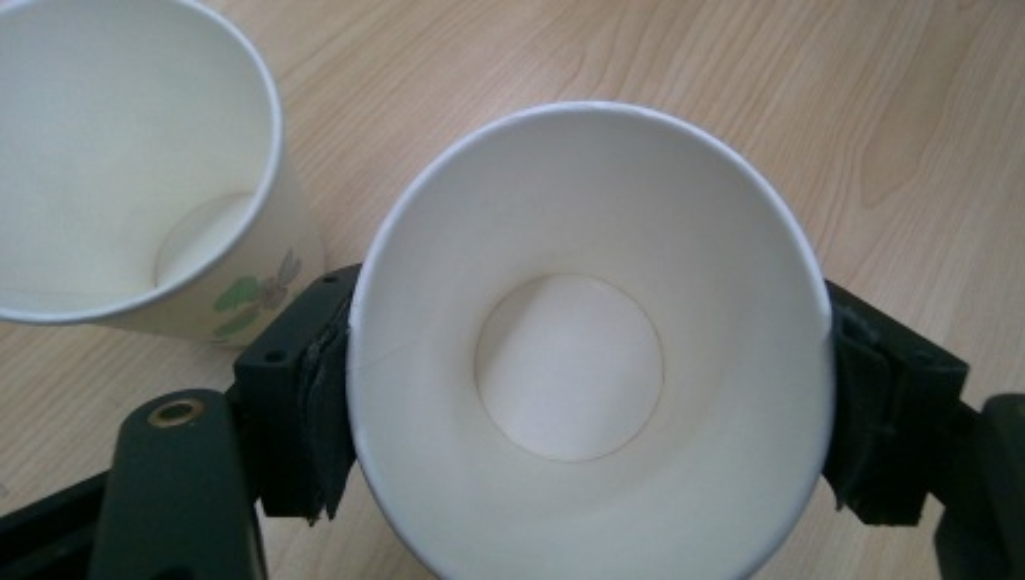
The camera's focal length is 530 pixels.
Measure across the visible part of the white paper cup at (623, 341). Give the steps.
Physical size: about 7.2 cm
Opposite edges: (351, 341), (827, 341)
Apparent size = 827 - 351 = 476 px
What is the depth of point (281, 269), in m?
0.129
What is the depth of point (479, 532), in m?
0.082
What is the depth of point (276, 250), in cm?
11.9
